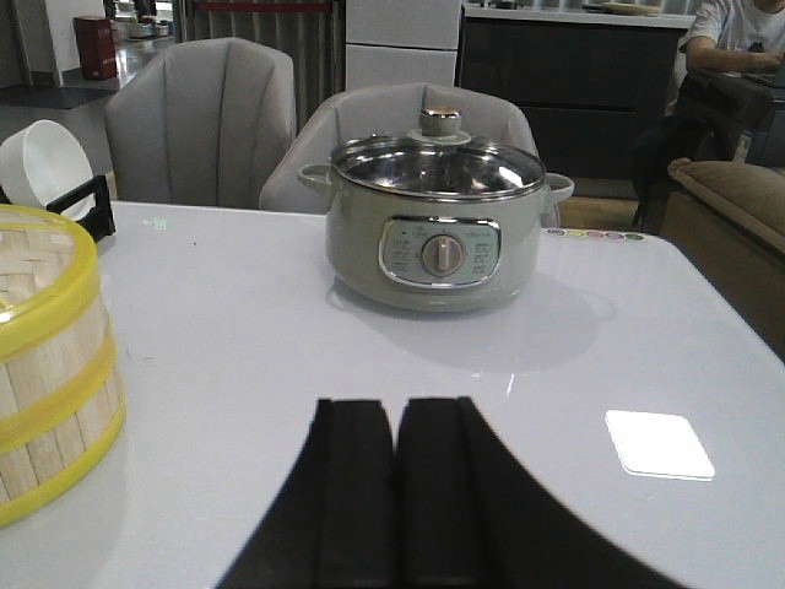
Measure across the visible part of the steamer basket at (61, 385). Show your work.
True span ≈ 20.0 cm
Opposite edges: (62, 217), (62, 492)
Span in pixels = 492 − 217 = 275 px
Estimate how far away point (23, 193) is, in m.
0.672
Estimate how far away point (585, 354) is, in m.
0.601
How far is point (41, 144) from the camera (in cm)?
71.4
